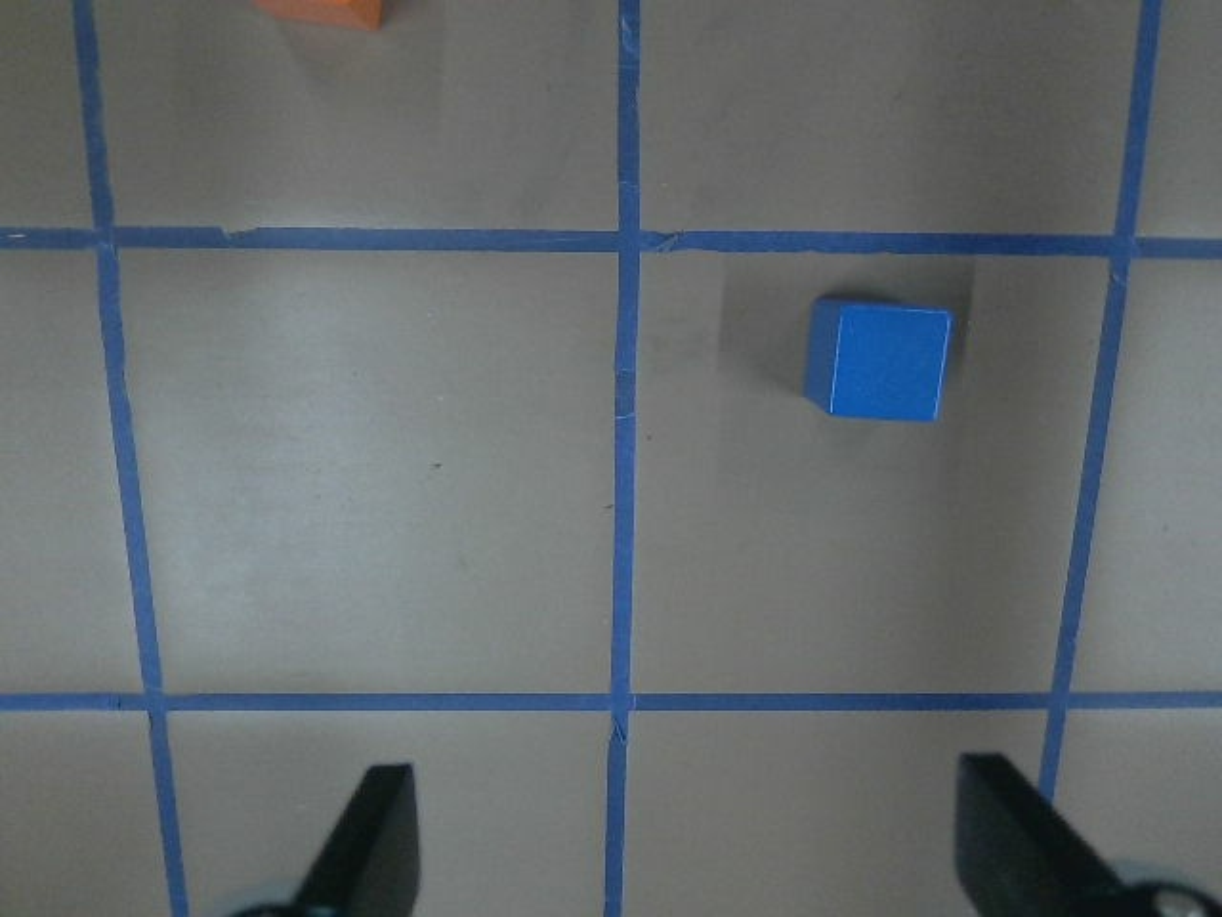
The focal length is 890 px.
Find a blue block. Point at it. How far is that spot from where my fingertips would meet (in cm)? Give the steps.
Where the fingertips would meet: pixel (680, 778), depth ≈ 16.0 cm
Blue block: pixel (881, 356), depth ≈ 38.8 cm
Ahead = object depth - fingertip depth = 38.8 - 16.0 = 22.8 cm
Right of the fingertips ≈ 10.4 cm
Down from the fingertips ≈ -10.2 cm
Straight-line distance = sqrt(ahead^2 + right^2 + down^2) = sqrt(22.8^2 + 10.4^2 + (-10.2)^2) = 27.1 cm
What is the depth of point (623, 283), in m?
0.427
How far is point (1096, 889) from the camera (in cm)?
10.9
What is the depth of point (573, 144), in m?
0.413
